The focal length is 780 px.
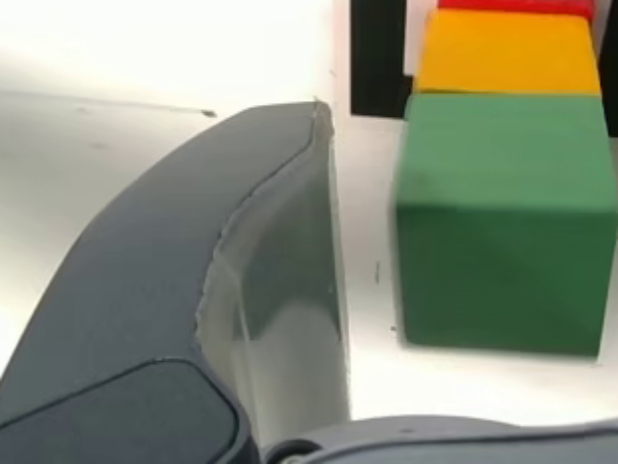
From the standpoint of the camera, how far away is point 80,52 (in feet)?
0.912

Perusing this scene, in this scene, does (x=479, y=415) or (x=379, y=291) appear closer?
(x=379, y=291)

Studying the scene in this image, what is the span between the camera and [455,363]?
34.9cm

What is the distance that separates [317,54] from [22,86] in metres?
0.117

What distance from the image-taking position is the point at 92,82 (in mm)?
286

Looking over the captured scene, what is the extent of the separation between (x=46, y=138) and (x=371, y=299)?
148mm

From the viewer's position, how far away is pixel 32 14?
27.2 centimetres

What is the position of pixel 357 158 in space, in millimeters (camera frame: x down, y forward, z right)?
(-27, 284, 18)

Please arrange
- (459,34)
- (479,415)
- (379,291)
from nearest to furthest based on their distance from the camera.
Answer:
(459,34) < (379,291) < (479,415)

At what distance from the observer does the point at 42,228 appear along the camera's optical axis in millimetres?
344

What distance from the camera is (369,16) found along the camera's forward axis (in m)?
0.246

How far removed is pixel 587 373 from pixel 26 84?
0.847 ft

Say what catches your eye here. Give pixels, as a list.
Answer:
- cubes (507, 226)

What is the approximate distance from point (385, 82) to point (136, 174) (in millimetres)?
111

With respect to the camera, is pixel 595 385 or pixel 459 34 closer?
pixel 459 34

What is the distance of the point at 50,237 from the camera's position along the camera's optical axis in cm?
34.7

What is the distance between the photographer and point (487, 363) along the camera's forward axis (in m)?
0.345

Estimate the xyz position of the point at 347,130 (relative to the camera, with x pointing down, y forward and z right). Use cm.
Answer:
(-3.7, 27.7, 1.4)
